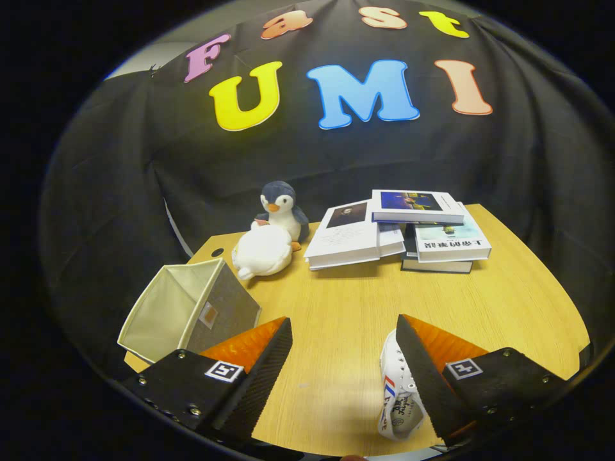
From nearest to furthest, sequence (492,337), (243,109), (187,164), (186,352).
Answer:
(186,352) < (492,337) < (243,109) < (187,164)

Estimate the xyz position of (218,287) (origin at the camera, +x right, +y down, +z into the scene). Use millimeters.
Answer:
(-159, 110, 335)

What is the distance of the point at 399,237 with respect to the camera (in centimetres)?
45.6

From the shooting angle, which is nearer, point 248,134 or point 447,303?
point 447,303

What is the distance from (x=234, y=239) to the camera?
864 mm

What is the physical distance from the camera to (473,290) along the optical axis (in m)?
0.315

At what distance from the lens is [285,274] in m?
0.557

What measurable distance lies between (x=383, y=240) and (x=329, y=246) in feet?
0.422

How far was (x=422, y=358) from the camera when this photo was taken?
76 mm

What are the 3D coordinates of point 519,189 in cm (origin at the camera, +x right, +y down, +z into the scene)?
(82.2, -21.0, 49.4)

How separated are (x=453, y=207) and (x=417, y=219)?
12.3cm

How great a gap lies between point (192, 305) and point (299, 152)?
0.677 m

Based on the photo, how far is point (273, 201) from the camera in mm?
591

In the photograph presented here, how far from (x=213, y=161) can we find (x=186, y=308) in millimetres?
687

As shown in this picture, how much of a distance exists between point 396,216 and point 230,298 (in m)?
0.421

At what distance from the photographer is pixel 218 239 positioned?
92.4 cm

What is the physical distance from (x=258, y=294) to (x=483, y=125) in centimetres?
99.5

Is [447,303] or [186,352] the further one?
[447,303]

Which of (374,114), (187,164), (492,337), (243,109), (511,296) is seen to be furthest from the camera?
(187,164)

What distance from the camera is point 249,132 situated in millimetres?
731

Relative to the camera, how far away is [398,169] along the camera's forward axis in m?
0.693

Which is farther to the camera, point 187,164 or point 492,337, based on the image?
point 187,164

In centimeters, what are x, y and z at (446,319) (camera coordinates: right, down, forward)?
(24.6, 18.8, 29.0)
